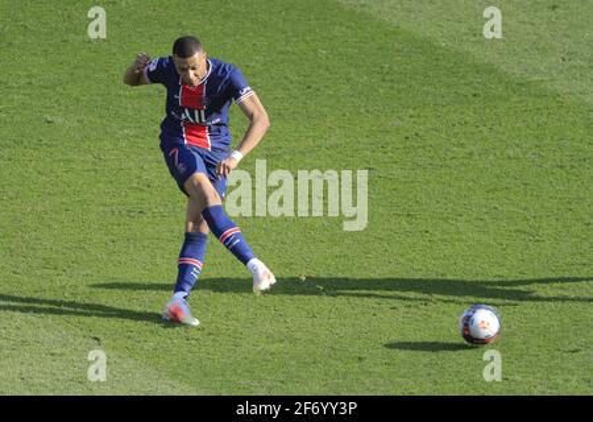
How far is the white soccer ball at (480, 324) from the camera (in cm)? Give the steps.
Edges: (459, 323), (500, 323)
Physical size ≈ 28.4 cm
Size in pixels = 500 - 459 = 41 px
Focal length ≈ 2710 px
Depth = focal length × physical size / size in pixels = 2710 × 28.4 / 41 = 1877.2 cm
